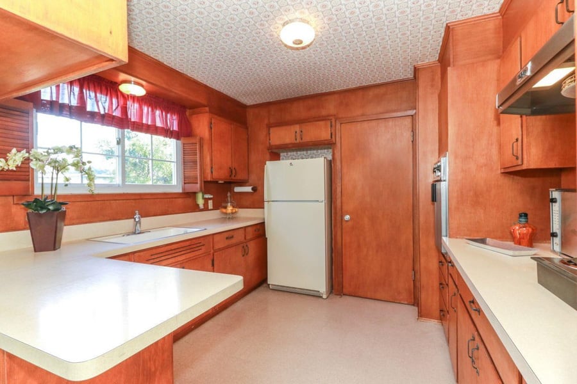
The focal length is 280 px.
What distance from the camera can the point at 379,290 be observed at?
3012mm

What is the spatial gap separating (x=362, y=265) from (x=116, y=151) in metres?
2.71

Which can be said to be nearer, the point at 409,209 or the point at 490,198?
the point at 490,198

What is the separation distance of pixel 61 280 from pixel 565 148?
2.40 metres

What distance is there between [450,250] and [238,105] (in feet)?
9.60

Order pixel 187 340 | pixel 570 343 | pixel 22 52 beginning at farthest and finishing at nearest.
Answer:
pixel 187 340
pixel 22 52
pixel 570 343

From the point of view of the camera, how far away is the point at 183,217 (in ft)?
9.81

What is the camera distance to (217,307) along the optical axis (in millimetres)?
2674

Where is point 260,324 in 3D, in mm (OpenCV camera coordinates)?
(-253, 1199, 2506)

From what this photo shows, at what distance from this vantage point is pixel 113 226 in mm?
2312

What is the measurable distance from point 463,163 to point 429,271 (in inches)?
44.0

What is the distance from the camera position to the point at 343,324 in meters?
2.49

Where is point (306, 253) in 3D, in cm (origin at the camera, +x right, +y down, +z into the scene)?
(20, 69, 313)

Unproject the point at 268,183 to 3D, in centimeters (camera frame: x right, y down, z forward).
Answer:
(-24, -10, 332)

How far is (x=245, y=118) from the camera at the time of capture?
3752 mm

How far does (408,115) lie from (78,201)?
10.1ft

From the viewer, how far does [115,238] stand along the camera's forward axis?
2.20 m

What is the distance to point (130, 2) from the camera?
168cm

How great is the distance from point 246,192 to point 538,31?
314 cm

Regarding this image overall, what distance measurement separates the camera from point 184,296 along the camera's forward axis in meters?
0.86

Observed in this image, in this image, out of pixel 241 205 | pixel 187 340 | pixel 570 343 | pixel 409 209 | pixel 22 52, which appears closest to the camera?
pixel 570 343

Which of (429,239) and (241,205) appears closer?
(429,239)
